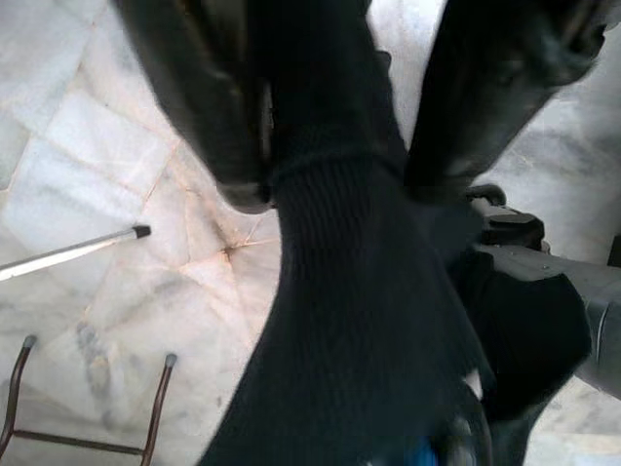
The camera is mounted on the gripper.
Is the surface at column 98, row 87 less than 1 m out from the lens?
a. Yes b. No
a
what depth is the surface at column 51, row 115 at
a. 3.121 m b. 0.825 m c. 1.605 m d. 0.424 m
b
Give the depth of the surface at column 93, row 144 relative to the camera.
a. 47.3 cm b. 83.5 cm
b
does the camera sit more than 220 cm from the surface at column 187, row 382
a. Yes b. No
b
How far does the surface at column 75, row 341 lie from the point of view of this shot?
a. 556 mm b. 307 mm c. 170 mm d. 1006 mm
d
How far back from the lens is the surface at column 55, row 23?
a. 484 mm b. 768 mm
b
